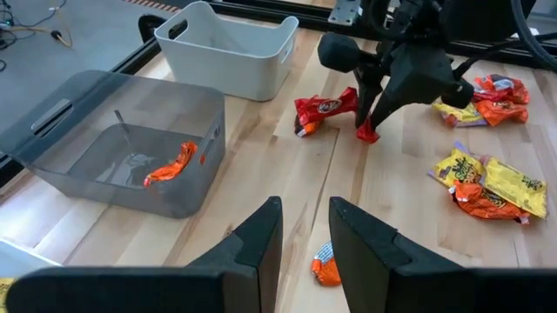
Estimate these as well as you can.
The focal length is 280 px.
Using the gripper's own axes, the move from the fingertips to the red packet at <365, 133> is 10.2 cm to the right, 4.1 cm down and 27.0 cm forward.
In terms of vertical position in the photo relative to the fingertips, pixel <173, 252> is further down.
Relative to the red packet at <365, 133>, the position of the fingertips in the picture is lower.
